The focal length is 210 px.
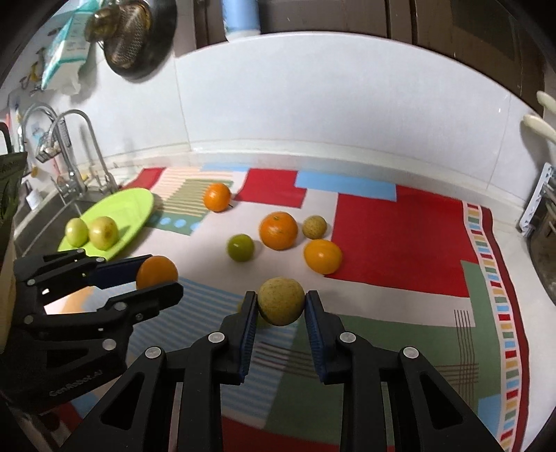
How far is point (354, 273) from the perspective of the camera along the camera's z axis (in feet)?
0.673

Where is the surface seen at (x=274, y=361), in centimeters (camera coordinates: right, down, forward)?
(-0.5, 9.5, 14.7)

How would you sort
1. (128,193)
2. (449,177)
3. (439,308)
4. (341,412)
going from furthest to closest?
(128,193), (449,177), (439,308), (341,412)

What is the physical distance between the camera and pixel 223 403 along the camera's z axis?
12.1 centimetres

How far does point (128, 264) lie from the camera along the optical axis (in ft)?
0.411

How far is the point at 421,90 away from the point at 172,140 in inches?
18.60

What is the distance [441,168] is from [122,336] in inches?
16.80

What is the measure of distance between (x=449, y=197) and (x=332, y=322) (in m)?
0.328

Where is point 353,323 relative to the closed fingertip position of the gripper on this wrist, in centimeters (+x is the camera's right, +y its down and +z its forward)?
(6.1, 3.5, 3.7)

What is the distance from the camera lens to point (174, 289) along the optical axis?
123 mm

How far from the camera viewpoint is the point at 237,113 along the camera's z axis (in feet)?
1.035

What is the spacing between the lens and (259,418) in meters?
0.113

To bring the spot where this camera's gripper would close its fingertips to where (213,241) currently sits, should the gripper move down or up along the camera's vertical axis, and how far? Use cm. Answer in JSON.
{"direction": "up", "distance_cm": 3.4}

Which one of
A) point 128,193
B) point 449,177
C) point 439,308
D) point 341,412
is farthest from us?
point 128,193

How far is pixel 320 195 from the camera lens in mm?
304

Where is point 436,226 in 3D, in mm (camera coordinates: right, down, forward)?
(218, -18, 241)

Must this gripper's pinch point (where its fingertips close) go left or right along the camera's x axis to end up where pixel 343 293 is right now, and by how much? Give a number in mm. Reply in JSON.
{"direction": "right", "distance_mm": 57}

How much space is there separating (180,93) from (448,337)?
53.2 centimetres

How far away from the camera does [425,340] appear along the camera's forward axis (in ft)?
0.468

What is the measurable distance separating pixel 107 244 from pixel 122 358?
0.233 meters

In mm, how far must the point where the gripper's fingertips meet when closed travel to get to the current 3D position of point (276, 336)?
55

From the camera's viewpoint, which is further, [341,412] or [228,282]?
[228,282]

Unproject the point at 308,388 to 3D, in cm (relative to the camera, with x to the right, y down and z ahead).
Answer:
(2.0, 11.0, 12.9)

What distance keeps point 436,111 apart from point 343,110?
151 mm

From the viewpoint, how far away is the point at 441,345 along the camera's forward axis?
13.5 cm

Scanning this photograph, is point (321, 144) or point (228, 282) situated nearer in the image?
point (228, 282)

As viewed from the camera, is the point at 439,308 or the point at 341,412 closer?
the point at 341,412
